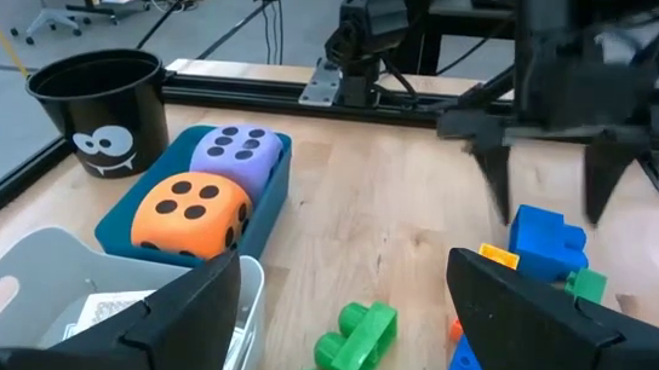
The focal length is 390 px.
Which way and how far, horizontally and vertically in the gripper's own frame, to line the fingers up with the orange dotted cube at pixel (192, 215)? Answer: Left by 3.9 inches / down by 2.6 inches
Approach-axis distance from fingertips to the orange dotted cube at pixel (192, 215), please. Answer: 7.3 inches
